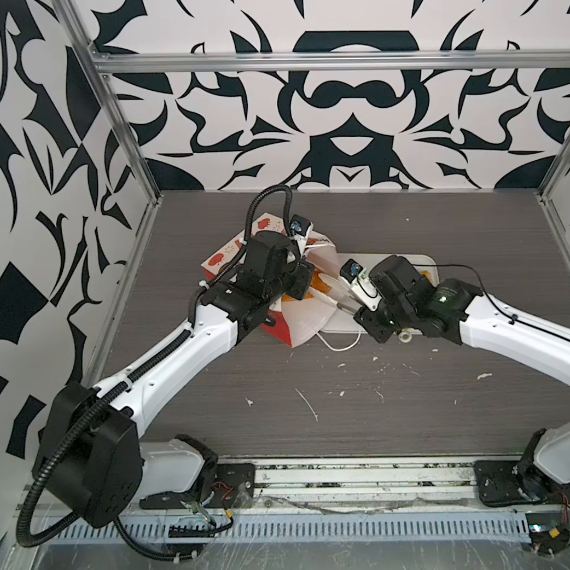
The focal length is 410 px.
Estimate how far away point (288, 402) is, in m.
0.852
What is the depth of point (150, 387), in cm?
45.2
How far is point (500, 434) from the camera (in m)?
0.817
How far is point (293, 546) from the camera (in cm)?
69.5
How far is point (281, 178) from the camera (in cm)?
124.2
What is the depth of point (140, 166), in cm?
117.2
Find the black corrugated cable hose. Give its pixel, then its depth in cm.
(24, 515), 35.5 cm
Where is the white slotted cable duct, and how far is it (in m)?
(341, 525), 0.715 m
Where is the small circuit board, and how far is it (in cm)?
(548, 533), 70.8 cm
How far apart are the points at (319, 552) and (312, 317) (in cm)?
41.8
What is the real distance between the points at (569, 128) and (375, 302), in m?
0.794
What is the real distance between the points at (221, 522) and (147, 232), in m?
0.765
